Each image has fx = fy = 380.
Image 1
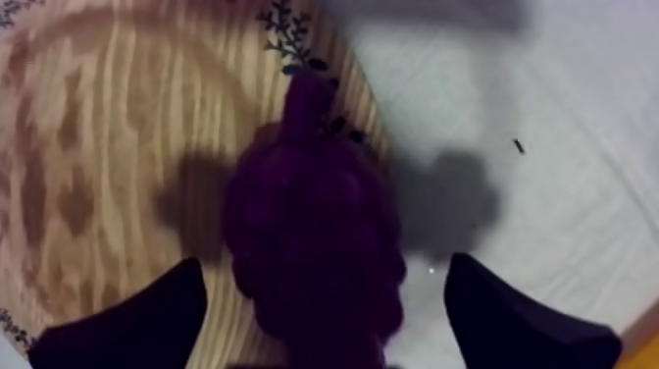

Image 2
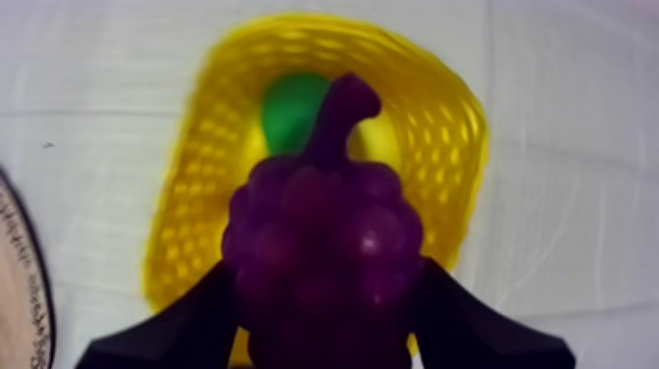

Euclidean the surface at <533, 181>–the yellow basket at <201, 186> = 11.1 inches
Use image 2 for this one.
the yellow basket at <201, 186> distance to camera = 9.1 inches
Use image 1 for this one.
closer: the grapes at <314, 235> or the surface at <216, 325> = the grapes at <314, 235>
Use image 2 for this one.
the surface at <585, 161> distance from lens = 12.9 inches
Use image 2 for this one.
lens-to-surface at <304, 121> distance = 9.5 inches
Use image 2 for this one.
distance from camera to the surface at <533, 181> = 12.6 inches
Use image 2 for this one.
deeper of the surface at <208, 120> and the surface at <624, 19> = the surface at <624, 19>
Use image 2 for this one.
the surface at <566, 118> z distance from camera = 12.7 inches
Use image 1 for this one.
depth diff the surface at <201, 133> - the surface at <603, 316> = -1.1 inches
